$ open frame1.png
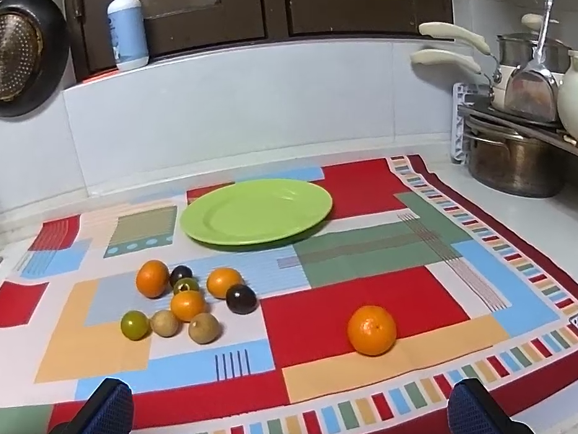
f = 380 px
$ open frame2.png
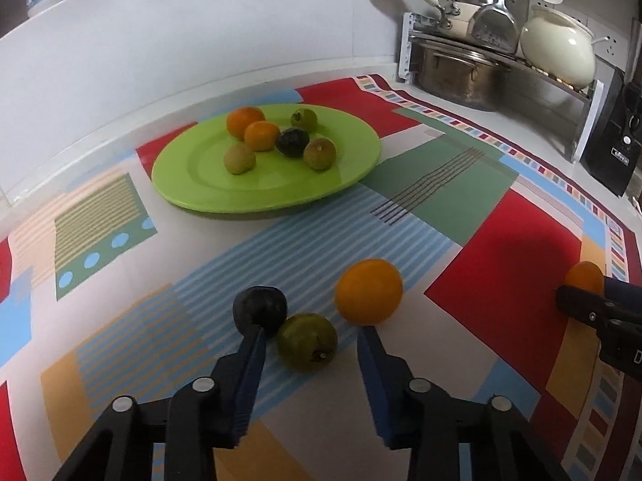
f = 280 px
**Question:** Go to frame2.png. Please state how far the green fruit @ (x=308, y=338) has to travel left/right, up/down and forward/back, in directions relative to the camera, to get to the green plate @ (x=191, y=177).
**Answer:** 10.5 cm left; 10.7 cm up; 11.1 cm forward

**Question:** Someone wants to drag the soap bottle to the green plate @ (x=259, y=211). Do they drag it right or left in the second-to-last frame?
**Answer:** Right

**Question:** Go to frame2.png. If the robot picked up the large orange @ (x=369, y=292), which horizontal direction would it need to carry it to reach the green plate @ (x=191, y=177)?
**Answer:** Left

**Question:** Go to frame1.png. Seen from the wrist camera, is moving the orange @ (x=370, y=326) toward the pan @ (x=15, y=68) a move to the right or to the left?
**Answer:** Left

